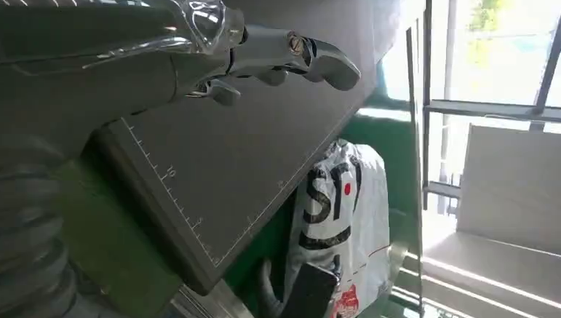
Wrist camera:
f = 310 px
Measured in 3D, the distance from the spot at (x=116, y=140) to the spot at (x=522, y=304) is 411 cm.
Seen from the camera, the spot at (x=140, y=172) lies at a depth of 17 cm.
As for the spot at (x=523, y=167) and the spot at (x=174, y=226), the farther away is the spot at (x=523, y=167).
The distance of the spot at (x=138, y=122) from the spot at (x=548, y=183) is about 342 cm.
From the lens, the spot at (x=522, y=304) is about 307 cm away.
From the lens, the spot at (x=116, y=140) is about 16 cm away.
